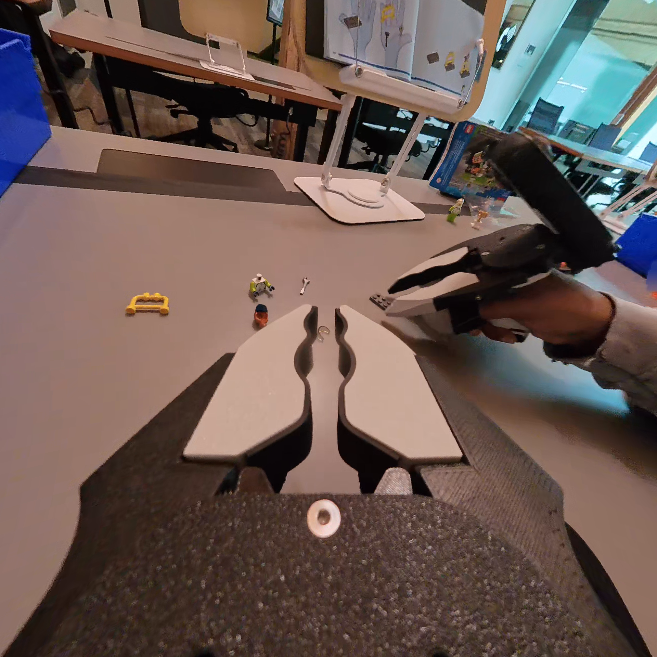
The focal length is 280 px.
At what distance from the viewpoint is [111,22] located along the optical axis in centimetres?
135.7

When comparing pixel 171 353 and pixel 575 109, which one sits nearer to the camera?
pixel 171 353

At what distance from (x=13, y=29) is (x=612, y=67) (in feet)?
23.874

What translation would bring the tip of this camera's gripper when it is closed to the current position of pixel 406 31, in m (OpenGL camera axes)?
(0.102, 0.375, -0.213)

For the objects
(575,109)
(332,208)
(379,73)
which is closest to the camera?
(379,73)

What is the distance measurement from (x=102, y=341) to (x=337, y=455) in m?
0.192

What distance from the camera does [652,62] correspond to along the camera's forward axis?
4166mm

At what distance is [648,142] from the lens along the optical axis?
415.5cm

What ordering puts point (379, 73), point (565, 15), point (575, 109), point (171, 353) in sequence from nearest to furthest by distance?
1. point (171, 353)
2. point (379, 73)
3. point (565, 15)
4. point (575, 109)

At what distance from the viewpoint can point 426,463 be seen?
0.206 ft

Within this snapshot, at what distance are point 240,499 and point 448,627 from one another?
0.121 ft

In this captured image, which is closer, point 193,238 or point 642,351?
point 642,351

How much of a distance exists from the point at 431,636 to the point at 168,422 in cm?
6.6

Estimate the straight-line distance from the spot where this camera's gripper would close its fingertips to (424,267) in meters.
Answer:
0.196

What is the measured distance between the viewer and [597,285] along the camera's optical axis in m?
0.530

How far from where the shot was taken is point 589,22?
163.31 inches

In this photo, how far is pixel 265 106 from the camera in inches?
56.59

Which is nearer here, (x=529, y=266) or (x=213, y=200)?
(x=529, y=266)

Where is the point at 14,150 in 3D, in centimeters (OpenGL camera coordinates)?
(-34.6, 19.6, -30.3)

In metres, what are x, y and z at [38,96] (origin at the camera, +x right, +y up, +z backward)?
(-0.375, 0.300, -0.356)

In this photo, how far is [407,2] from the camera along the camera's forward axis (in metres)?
0.347

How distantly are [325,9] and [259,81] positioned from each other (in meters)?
1.323

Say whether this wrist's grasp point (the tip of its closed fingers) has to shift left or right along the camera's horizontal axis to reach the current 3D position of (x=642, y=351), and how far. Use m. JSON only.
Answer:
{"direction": "right", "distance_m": 0.260}

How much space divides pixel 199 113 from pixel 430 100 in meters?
2.117

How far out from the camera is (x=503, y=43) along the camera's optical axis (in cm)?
423.0

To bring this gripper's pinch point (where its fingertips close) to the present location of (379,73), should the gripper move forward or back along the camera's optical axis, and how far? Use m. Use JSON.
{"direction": "forward", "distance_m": 0.213}

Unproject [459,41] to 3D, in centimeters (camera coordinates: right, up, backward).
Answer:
(19.2, 41.9, -40.3)
